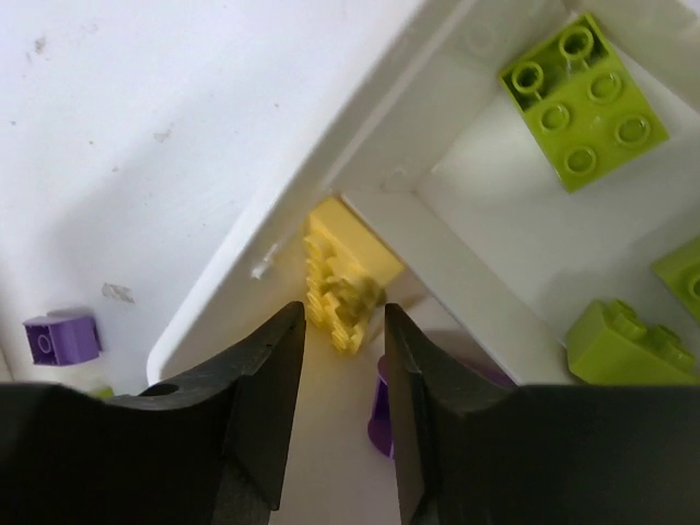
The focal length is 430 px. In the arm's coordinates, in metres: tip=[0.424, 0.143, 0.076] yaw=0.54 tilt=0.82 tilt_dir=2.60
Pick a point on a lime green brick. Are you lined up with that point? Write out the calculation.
Lime green brick: at (586, 114)
Spot straight below the gripper: (342, 314)
Gap right in the picture ≈ 0.070 m
Gap up in the picture ≈ 0.065 m
Picture right, in the arm's axes = (cos(yaw), sin(yaw)) = (cos(0.54), sin(0.54)) = (0.858, 0.514)
Picture up, in the arm's axes = (-sin(yaw), cos(yaw)) = (-0.514, 0.858)
Move = gap right · picture right + gap up · picture up = 0.070 · (0.858, 0.514) + 0.065 · (-0.514, 0.858) = (0.027, 0.092) m
Target = tip + move = (0.424, 0.143) + (0.027, 0.092) = (0.451, 0.235) m
Distance to move = √(0.027² + 0.092²) = 0.096 m
Lined up (within 0.02 m)? 0.096 ≥ 0.02, so no
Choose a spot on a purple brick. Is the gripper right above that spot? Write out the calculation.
Purple brick: at (61, 339)
Spot straight below the gripper: (342, 314)
Gap right in the picture ≈ -0.240 m
Gap up in the picture ≈ -0.059 m
Picture right, in the arm's axes = (cos(yaw), sin(yaw)) = (cos(0.54), sin(0.54)) = (0.858, 0.514)
Picture up, in the arm's axes = (-sin(yaw), cos(yaw)) = (-0.514, 0.858)
Move = gap right · picture right + gap up · picture up = -0.240 · (0.858, 0.514) + (-0.059) · (-0.514, 0.858) = (-0.176, -0.174) m
Target = tip + move = (0.424, 0.143) + (-0.176, -0.174) = (0.248, -0.031) m
Distance to move = √((-0.176)² + (-0.174)²) = 0.247 m
Lined up (within 0.02 m)? 0.247 ≥ 0.02, so no
